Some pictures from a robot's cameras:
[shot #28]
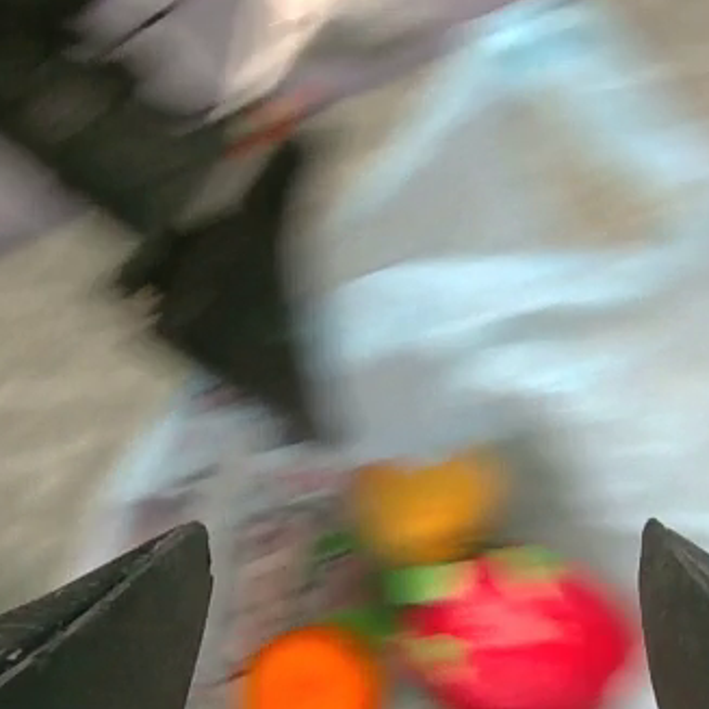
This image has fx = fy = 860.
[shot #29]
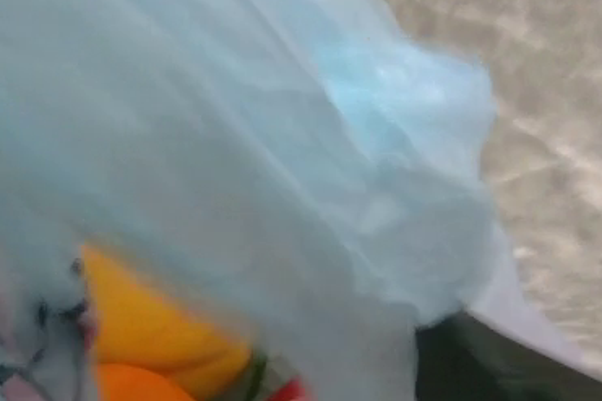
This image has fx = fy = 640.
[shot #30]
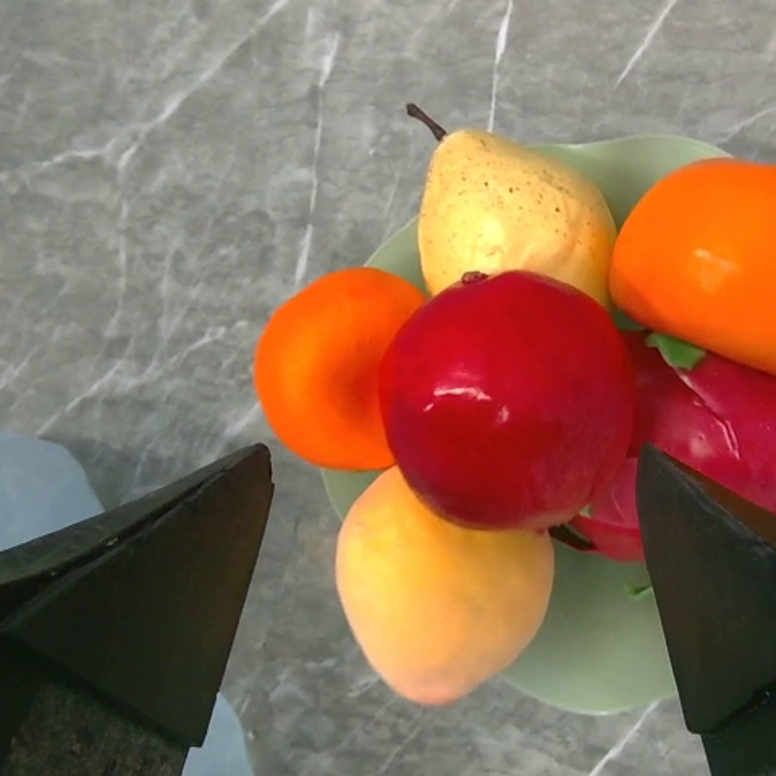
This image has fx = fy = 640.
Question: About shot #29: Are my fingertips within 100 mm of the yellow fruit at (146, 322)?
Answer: Yes

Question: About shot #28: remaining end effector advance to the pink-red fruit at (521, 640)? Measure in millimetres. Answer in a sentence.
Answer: The pink-red fruit at (521, 640) lies ahead of the gripper tips, along the gripper axis, by 102 mm.

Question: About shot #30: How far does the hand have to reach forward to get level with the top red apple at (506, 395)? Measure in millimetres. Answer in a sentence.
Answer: The along-axis distance from the fingertips to the top red apple at (506, 395) works out to 21 mm.

